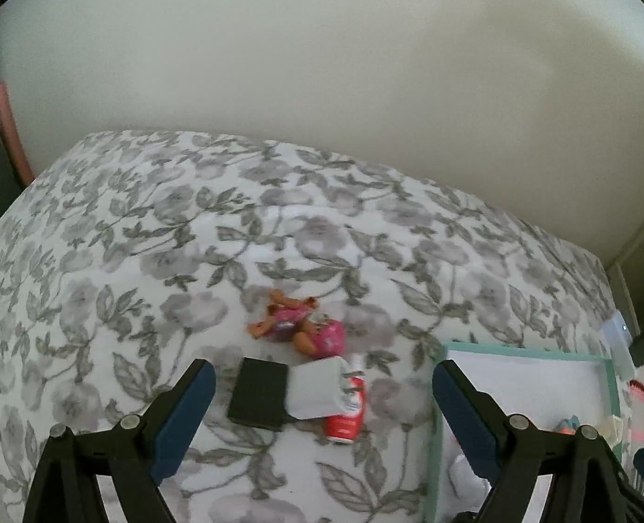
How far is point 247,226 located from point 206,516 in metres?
0.295

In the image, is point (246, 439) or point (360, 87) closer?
point (246, 439)

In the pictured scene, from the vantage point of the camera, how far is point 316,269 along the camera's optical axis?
0.948 feet

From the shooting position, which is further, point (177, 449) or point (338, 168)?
point (338, 168)

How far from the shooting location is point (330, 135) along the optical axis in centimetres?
44.9

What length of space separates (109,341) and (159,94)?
0.504 metres

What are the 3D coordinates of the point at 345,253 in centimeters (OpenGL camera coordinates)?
(2.5, 0.9, -30.2)

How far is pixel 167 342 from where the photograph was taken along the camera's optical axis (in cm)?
22.6

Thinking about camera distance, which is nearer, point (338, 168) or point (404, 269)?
point (404, 269)

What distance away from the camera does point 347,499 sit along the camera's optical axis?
6.29 inches

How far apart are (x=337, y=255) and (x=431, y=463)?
0.220 m

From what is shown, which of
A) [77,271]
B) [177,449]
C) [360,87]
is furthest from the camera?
[360,87]

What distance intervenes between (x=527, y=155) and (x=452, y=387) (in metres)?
0.458

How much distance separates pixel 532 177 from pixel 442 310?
329mm

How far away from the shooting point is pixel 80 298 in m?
0.238

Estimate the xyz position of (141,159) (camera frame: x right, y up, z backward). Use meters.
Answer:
(-0.319, 0.190, -0.414)

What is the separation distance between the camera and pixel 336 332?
214 mm

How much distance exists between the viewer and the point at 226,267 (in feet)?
0.926

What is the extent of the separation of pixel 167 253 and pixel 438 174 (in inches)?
16.56

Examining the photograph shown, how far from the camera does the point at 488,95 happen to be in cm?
32.3

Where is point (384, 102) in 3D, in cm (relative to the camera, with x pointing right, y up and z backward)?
(9.6, 24.9, -38.8)

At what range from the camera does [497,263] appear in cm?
32.4

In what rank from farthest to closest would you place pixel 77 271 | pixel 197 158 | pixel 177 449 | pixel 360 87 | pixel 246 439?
1. pixel 197 158
2. pixel 360 87
3. pixel 77 271
4. pixel 246 439
5. pixel 177 449
